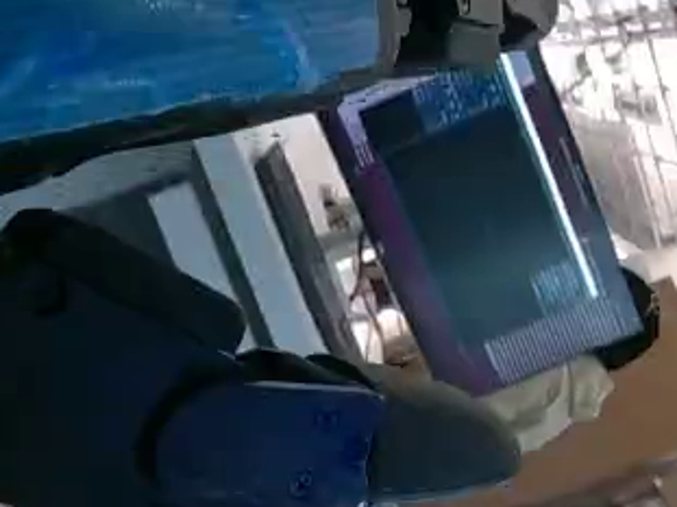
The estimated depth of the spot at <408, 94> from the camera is 52.4 inches.
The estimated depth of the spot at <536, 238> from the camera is 54.4 inches.
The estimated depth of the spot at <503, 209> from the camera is 54.0 inches.
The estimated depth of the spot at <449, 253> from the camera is 54.7 inches.
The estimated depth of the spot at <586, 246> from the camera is 54.4 inches.
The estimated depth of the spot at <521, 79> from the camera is 52.3 inches.
